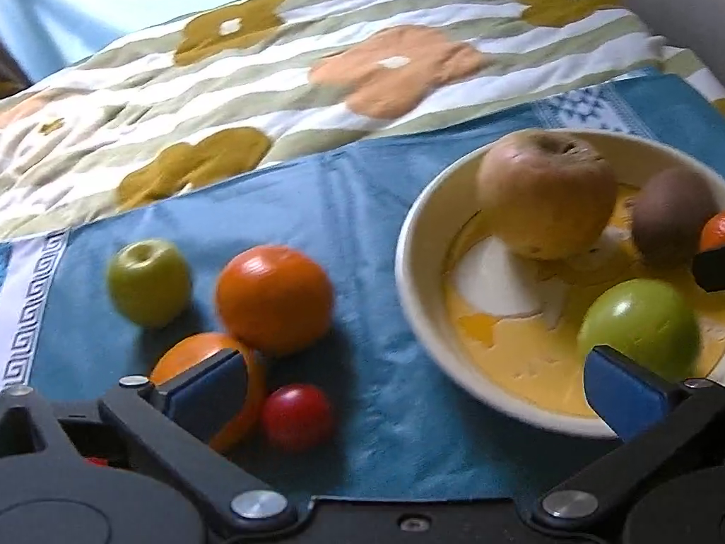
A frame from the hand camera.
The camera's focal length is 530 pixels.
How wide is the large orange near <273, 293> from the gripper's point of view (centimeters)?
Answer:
Roughly 6.0 centimeters.
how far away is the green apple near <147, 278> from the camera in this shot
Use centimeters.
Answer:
26.4 centimeters.
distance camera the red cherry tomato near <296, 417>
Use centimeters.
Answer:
It's about 21.7 centimeters away.
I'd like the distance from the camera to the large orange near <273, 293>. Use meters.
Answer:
Looks like 0.242 meters.
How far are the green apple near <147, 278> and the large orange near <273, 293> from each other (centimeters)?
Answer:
Approximately 8.3 centimeters.
